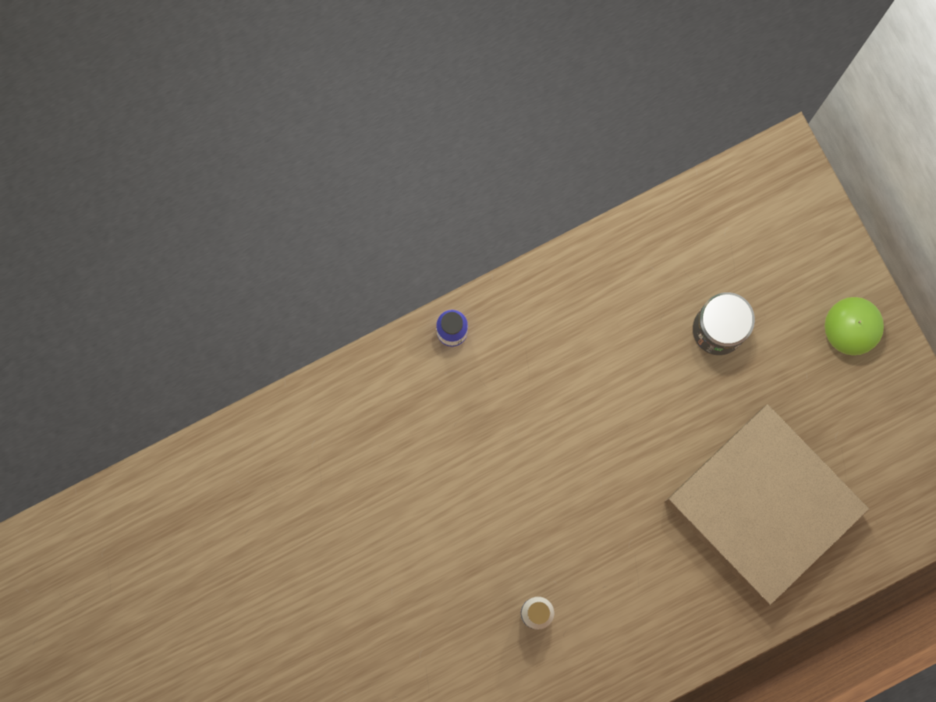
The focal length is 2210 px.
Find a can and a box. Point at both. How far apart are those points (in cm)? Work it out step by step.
Can: at (723, 324), depth ~ 299.1 cm
Box: at (767, 505), depth ~ 300.3 cm
Difference across the image ~ 25.5 cm
Depth difference = 300.3 - 299.1 = 1.2 cm
Distance = sqrt(difference across the image**2 + depth difference**2) = sqrt(25.5**2 + 1.2**2) = 25.5 cm
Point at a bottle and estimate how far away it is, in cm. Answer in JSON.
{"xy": [537, 613], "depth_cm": 294.2}
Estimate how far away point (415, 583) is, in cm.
305.6
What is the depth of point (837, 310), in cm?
304.4
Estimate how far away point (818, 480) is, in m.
3.007
